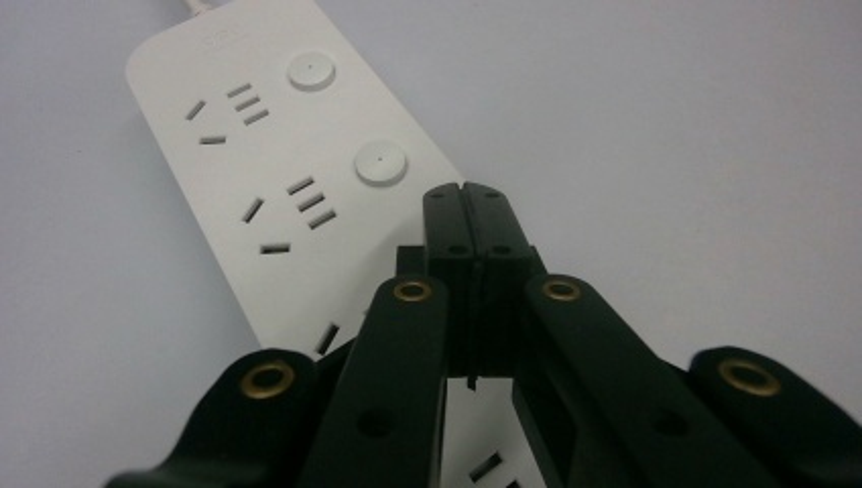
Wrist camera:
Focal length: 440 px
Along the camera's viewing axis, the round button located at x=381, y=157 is five inches out.
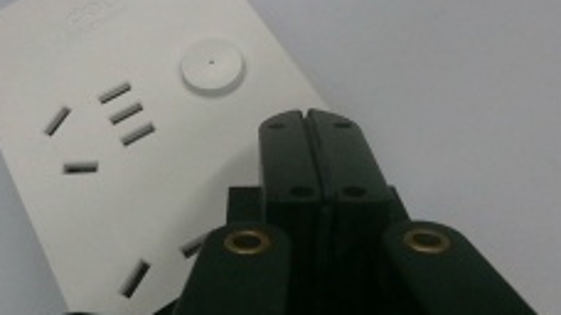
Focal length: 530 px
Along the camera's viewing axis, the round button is five inches out.
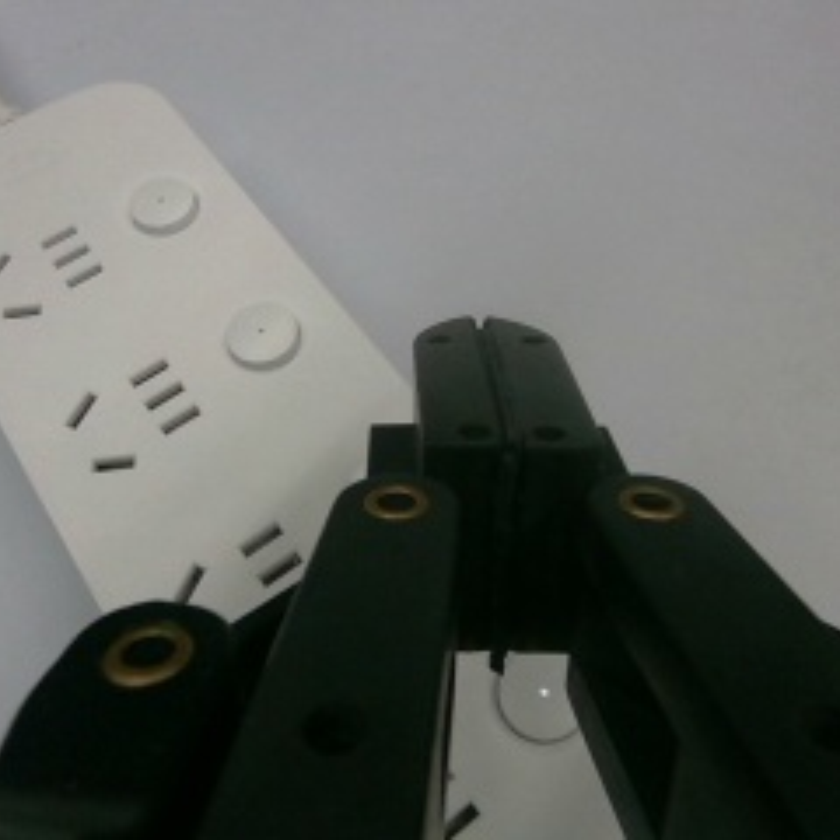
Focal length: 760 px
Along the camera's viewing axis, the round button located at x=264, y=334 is six inches out.
